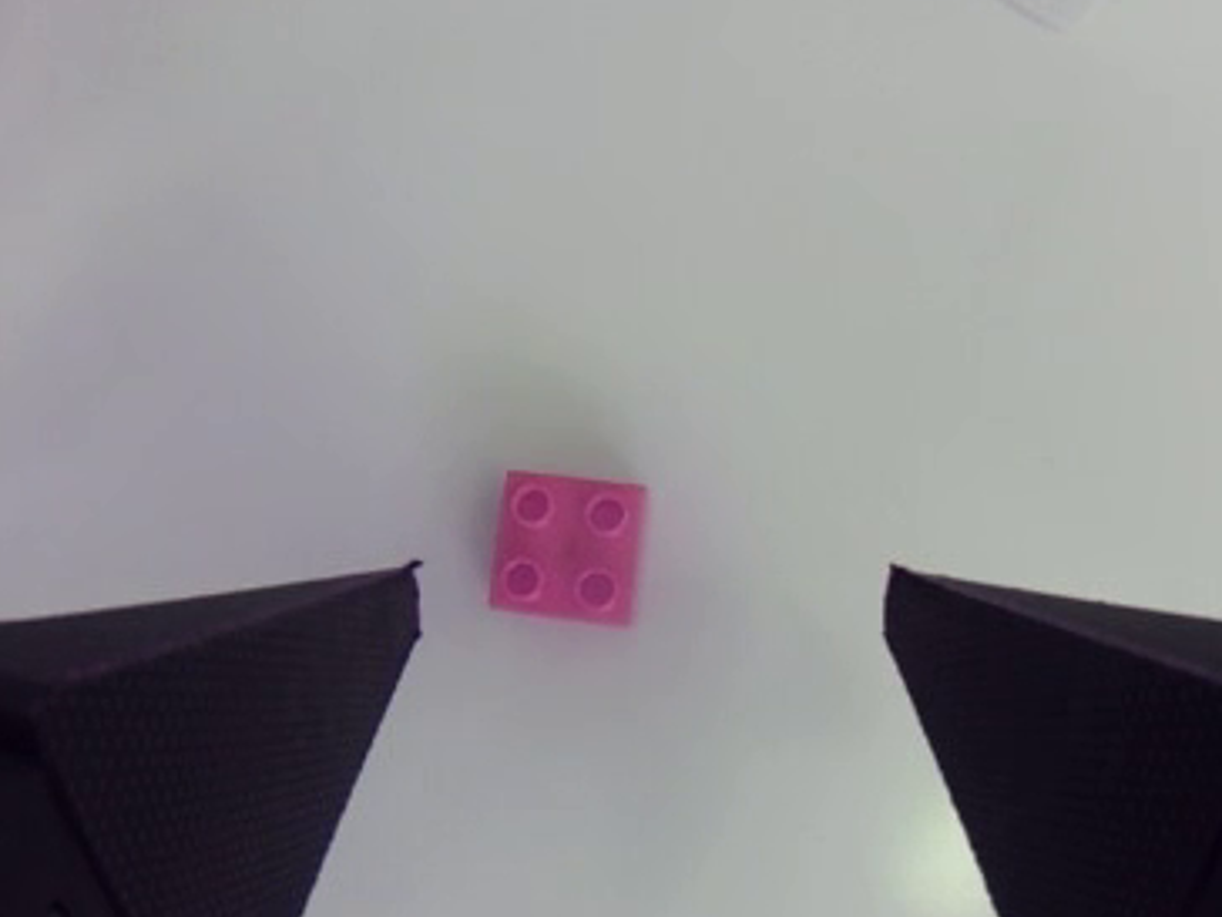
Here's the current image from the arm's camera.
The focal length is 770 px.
Ignore everything else; how wide is the pink brick at (569, 518)?

about 3.1 centimetres

